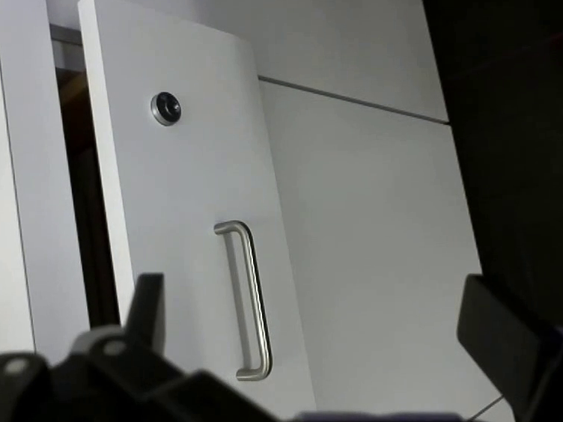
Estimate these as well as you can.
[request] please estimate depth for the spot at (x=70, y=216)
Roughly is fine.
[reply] roughly 0.33 m
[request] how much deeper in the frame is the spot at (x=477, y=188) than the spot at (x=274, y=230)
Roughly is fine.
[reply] roughly 0.61 m
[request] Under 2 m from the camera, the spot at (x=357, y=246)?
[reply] yes
